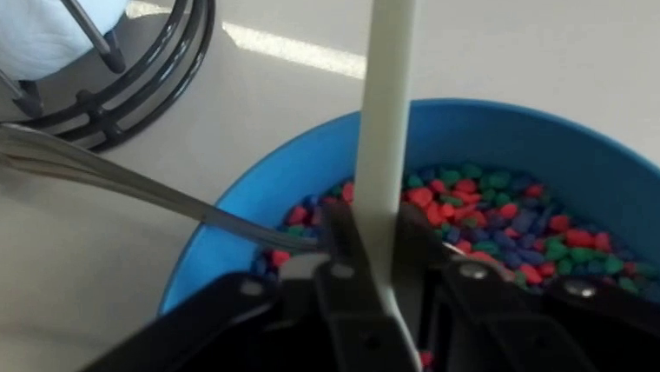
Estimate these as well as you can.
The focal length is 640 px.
- distance from the spot at pixel column 306, row 84 to the white spoon at column 387, row 54?
- 16.0cm
- Depth of the white spoon at column 387, row 54 from the viewer?
- 15.3cm
- checking depth order, the spot at pixel column 482, row 191 or the spot at pixel column 288, row 316 nearer the camera?
- the spot at pixel column 288, row 316
